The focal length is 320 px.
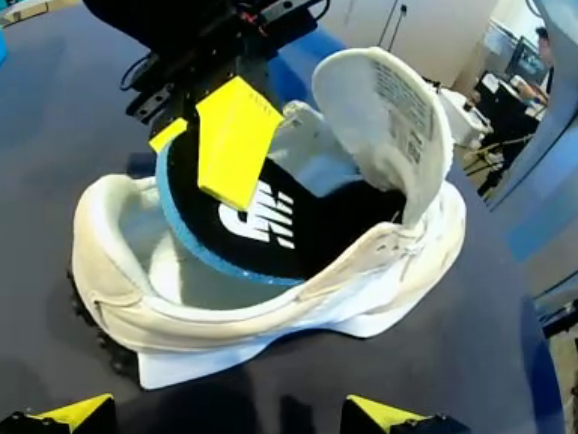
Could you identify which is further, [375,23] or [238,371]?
[375,23]

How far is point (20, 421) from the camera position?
46 mm

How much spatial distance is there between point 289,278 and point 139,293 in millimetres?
55

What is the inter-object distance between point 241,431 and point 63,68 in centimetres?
50.8

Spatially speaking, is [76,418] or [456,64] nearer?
[76,418]

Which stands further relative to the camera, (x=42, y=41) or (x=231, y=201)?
(x=42, y=41)

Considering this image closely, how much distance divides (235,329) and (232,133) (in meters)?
0.073

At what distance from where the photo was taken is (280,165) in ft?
0.573

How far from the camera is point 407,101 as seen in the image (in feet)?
0.358

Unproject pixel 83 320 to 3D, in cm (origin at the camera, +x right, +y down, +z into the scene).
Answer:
(-13.5, 6.4, 17.0)

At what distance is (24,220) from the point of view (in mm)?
200

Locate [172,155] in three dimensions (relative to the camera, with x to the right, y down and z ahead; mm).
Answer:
(-35, -20, 93)

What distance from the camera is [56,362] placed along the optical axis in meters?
0.148

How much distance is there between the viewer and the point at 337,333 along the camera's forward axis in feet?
0.691

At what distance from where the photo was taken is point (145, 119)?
169 millimetres

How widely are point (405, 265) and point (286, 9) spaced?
0.155 metres

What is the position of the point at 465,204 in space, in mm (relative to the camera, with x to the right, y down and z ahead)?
(215, -25, 345)

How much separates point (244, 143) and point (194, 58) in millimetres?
77

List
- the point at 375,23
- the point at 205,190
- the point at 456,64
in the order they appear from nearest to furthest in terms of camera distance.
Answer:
the point at 205,190 → the point at 375,23 → the point at 456,64

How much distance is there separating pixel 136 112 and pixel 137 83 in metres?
0.018

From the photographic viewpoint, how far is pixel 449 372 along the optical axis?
8.41 inches

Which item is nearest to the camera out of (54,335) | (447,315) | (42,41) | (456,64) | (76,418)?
(76,418)

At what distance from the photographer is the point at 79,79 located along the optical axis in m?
0.336
